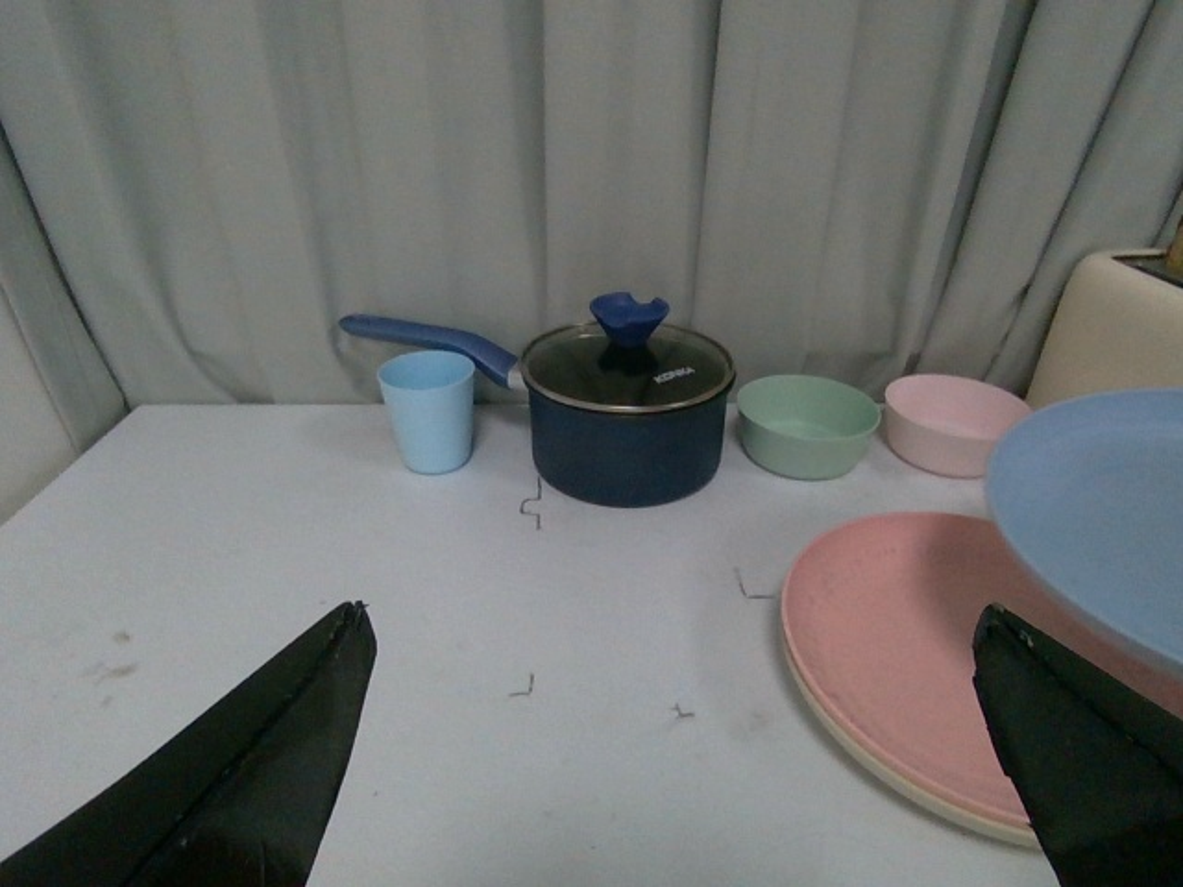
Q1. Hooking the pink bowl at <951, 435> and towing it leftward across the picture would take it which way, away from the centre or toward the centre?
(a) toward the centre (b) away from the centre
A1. a

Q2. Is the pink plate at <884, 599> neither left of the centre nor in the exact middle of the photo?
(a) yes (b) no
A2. a

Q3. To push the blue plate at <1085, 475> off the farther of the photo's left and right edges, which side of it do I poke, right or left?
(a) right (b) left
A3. a

